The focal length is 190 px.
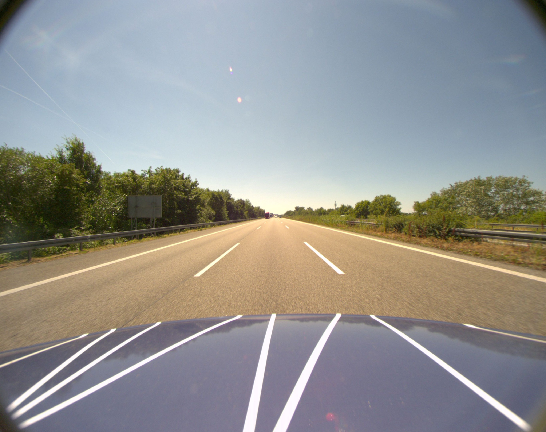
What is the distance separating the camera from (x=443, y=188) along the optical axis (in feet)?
151

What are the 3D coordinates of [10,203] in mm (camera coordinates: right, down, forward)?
(-14488, -783, 10527)

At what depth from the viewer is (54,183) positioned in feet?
34.2

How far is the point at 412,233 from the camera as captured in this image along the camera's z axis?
1072 centimetres

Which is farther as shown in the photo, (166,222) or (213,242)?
(166,222)

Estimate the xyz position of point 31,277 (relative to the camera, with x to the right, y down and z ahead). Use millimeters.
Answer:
(-7375, 1800, 5823)

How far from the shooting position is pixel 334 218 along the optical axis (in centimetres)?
2616

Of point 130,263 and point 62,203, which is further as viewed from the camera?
point 62,203

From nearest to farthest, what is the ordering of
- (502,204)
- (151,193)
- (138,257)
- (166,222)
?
(138,257) < (151,193) < (166,222) < (502,204)

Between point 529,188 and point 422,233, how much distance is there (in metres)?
40.6

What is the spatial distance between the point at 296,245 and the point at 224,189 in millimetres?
52566

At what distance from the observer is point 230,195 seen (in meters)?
59.3

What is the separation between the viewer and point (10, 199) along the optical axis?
34.7ft

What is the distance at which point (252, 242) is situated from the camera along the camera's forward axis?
12.1 meters

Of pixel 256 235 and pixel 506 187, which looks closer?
pixel 256 235

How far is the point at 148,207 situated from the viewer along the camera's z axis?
1738cm

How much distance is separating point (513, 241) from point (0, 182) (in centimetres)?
2189

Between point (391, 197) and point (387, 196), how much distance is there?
31.4 ft

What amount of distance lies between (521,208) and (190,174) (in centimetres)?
5499

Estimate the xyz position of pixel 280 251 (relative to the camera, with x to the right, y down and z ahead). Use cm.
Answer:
(29, 152, 865)

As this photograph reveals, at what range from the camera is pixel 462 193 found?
38949 mm

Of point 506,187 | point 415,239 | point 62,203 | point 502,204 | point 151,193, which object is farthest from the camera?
point 502,204

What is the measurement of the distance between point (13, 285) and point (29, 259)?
3610 mm
